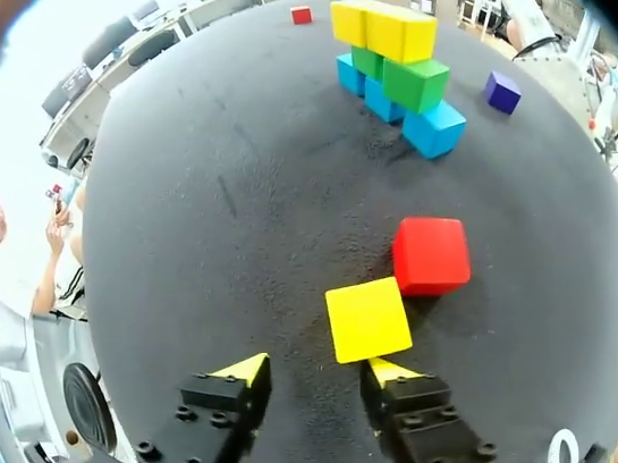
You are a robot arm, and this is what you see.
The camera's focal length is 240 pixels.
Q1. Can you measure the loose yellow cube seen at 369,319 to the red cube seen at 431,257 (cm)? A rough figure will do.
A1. 4 centimeters

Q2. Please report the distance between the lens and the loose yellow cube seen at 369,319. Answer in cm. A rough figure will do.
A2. 9 centimeters

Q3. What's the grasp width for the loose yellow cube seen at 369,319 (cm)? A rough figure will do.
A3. 3 centimeters

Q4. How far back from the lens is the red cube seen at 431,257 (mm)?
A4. 97 millimeters

